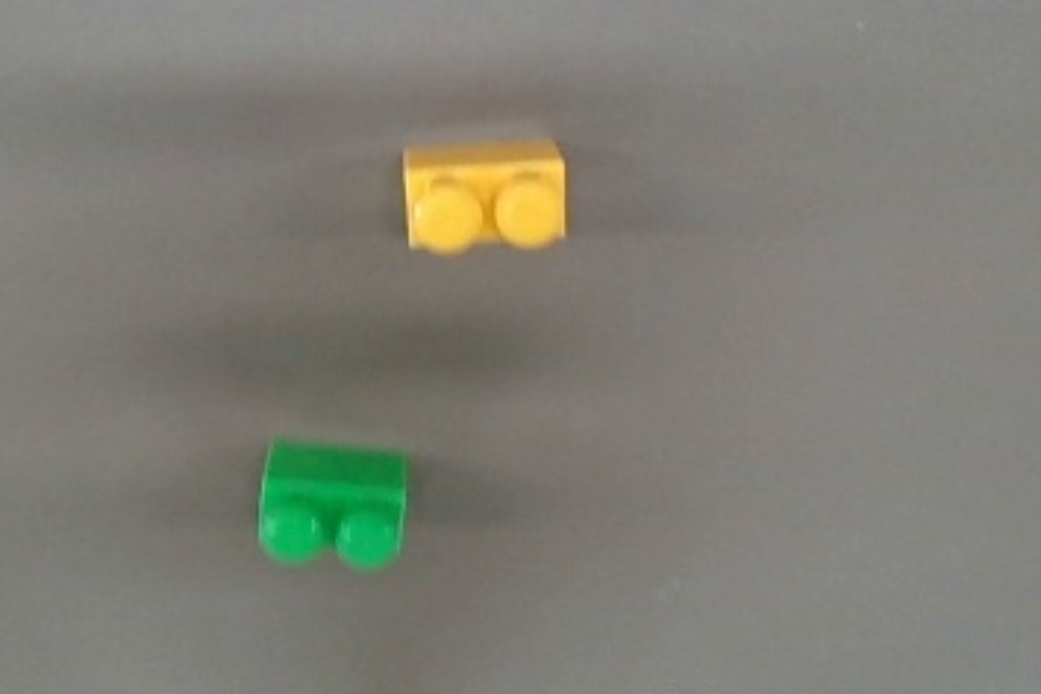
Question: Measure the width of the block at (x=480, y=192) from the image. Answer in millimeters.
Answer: 40 mm

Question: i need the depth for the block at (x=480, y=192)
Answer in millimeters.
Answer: 446 mm

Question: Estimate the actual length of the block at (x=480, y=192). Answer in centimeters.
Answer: 6.1 cm

